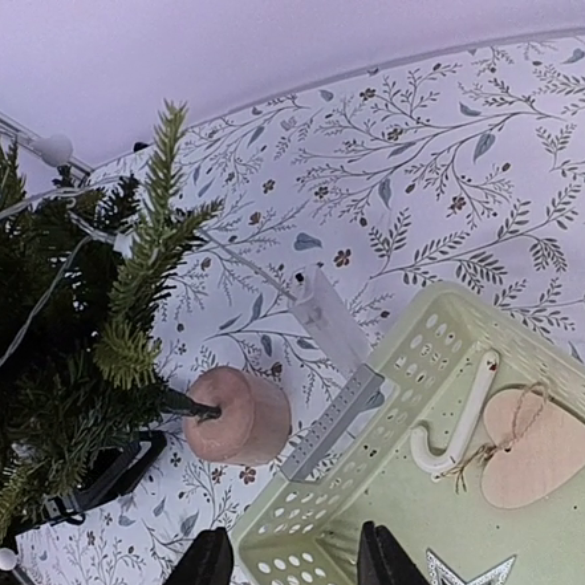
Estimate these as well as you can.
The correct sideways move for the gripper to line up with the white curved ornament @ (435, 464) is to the right.
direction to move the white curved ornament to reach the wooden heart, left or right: right
